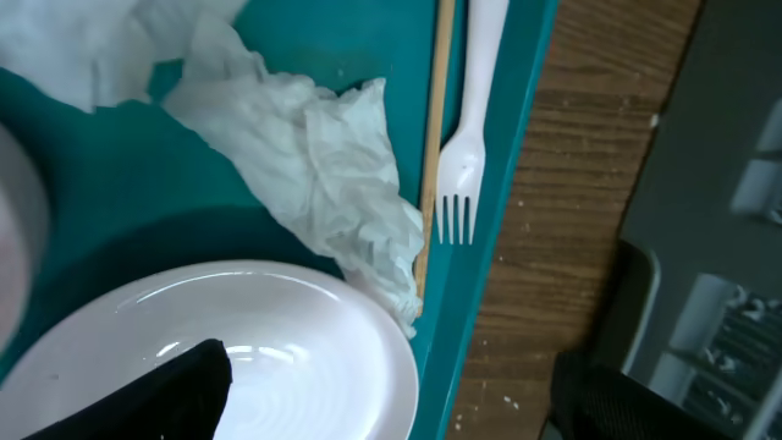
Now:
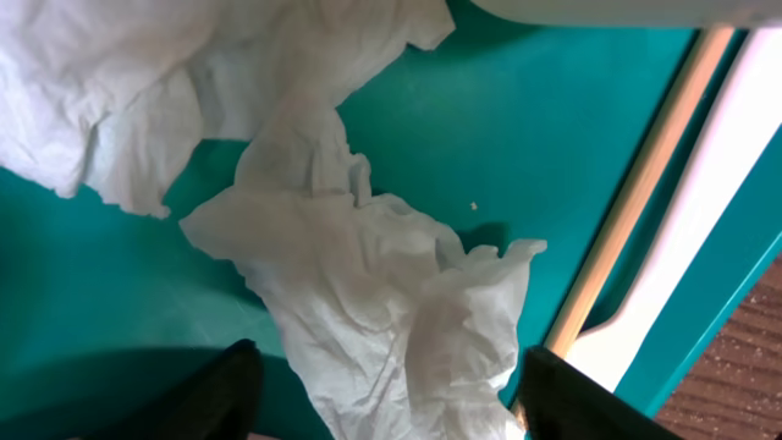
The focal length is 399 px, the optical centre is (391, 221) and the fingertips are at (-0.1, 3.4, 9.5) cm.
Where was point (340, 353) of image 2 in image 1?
[280, 176]
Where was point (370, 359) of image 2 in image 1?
[299, 174]
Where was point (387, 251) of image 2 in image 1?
[288, 104]
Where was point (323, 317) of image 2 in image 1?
[262, 153]
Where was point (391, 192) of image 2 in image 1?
[281, 70]
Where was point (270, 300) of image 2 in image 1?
[226, 150]
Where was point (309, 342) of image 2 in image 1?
[260, 173]
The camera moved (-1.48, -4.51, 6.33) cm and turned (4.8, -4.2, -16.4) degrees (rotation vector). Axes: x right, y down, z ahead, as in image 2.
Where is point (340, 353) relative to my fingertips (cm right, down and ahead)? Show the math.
Same point in image 1: (280, 176)
Lens distortion: small
Without the rotation = (280, 176) rotated by (-4.8, 4.2, 16.4) degrees = (323, 185)
Shift in y = 185 - 353 = -168 px
Pixels from centre = 185 - 221 = -36 px
Depth = (focal length * move down - pixels from centre * move ahead) / shift = (399 * (-4.51) - (-36) * 6.33) / (-168) = (-1799.49 - (-227.88)) / (-168) = -1571.61 / (-168) = 9.4 cm
Right of the camera = (x - centre x) * depth / focal length = (340 - 391) * 9.4 / 399 = -1.2 cm
Down from the camera = (y - centre y) * depth / focal length = (353 - 221) * 9.4 / 399 = 3.1 cm
From the fingertips = (right, down, depth) - fingertips = (-1.2, 3.1, 9.4) - (-0.1, 3.4, 9.5) = (-1.1, -0.3, -0.1) cm
Is that point where the fingertips would close? yes
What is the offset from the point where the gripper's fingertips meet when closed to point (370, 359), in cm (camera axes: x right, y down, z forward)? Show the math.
Same point in image 1: (299, 174)
Lens distortion: small
Without the rotation = (299, 174) rotated by (-4.8, 4.2, 16.4) degrees = (341, 188)
Shift in y = 188 - 359 = -171 px
Pixels from centre = 188 - 221 = -33 px
Depth = (focal length * move down - pixels from centre * move ahead) / shift = (399 * (-4.51) - (-33) * 6.33) / (-171) = (-1799.49 - (-208.89)) / (-171) = -1590.6 / (-171) = 9.3 cm
Right of the camera = (x - centre x) * depth / focal length = (370 - 391) * 9.3 / 399 = -0.5 cm
Down from the camera = (y - centre y) * depth / focal length = (359 - 221) * 9.3 / 399 = 3.2 cm
From the fingertips = (right, down, depth) - fingertips = (-0.5, 3.2, 9.3) - (-0.1, 3.4, 9.5) = (-0.4, -0.2, -0.2) cm
Is that point where the fingertips would close? yes
